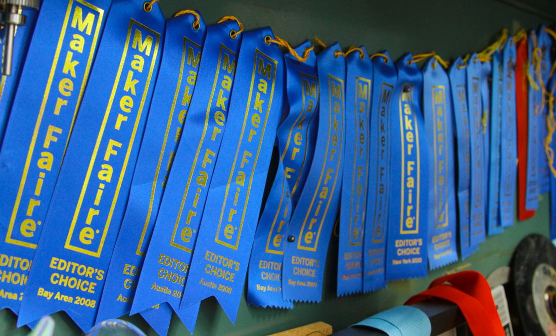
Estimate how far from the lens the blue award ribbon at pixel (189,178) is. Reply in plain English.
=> From where the picture was taken, the blue award ribbon at pixel (189,178) is about 53.3cm away.
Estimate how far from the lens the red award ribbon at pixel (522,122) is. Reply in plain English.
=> From where the picture was taken, the red award ribbon at pixel (522,122) is about 82.3cm away.
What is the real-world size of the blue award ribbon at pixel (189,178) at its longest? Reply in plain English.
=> The estimated length of the blue award ribbon at pixel (189,178) is 20.1cm.
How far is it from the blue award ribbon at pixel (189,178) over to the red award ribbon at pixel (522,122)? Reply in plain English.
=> Measured in 3D, the distance from the blue award ribbon at pixel (189,178) to the red award ribbon at pixel (522,122) is 43.7cm.
